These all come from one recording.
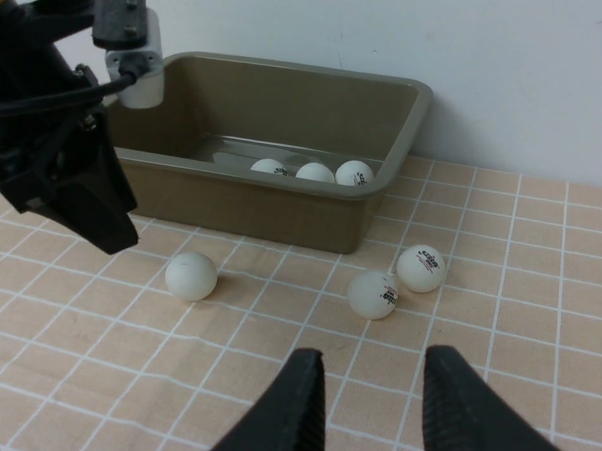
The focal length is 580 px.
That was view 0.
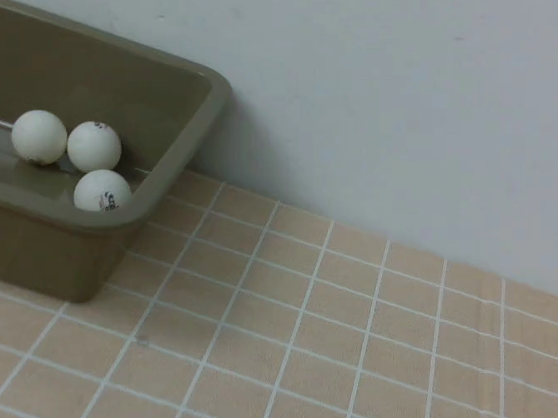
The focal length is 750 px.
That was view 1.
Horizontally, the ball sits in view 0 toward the left.
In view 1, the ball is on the left.
